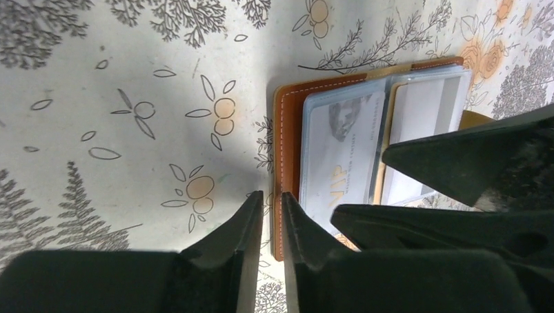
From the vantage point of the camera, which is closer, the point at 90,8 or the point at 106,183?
the point at 90,8

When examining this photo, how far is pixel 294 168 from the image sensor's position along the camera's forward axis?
15.0cm

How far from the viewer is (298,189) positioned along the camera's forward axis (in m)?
0.156

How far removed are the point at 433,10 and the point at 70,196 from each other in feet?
0.682

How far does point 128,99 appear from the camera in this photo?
10.2 centimetres

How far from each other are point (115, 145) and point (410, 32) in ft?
0.544

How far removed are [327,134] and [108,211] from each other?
101mm

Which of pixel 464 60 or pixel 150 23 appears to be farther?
pixel 464 60

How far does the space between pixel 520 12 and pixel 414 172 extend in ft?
0.604

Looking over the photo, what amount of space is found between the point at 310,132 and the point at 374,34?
6.6 cm

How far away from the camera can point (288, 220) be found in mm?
104

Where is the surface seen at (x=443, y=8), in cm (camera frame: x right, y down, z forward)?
(10.2, -9.0, 18.0)

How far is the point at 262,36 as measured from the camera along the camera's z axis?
0.399ft

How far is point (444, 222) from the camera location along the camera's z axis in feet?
0.328

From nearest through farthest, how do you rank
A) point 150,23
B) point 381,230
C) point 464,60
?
point 150,23, point 381,230, point 464,60

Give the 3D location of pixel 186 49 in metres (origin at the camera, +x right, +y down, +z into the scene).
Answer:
(-0.033, -0.038, 0.107)

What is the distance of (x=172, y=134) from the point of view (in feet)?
0.379

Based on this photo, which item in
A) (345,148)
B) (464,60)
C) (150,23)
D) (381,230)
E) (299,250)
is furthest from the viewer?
(464,60)

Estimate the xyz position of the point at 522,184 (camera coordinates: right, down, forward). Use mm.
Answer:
(115, 13, 137)

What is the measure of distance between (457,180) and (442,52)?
0.093 metres

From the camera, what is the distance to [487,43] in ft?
0.743

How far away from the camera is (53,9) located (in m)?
0.083

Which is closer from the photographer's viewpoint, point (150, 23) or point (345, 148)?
point (150, 23)
